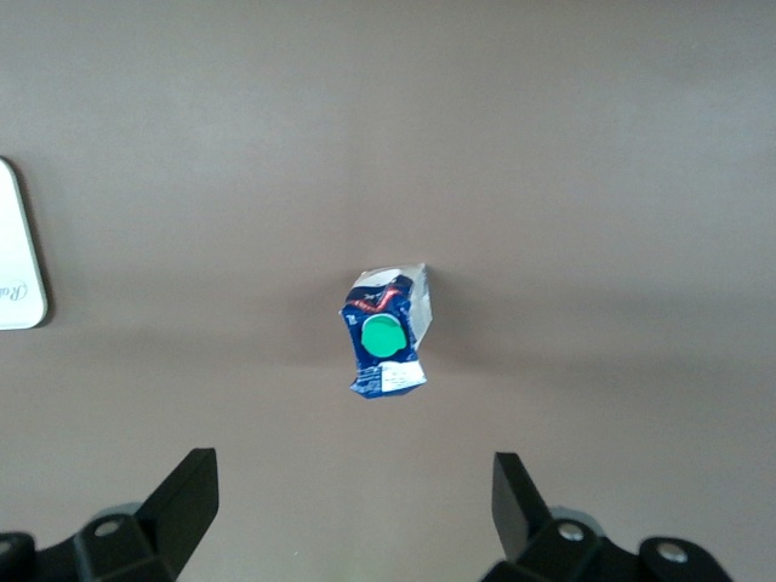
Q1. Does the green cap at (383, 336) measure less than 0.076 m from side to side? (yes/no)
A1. yes

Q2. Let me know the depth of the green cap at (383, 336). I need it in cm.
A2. I'd say 38.6 cm.

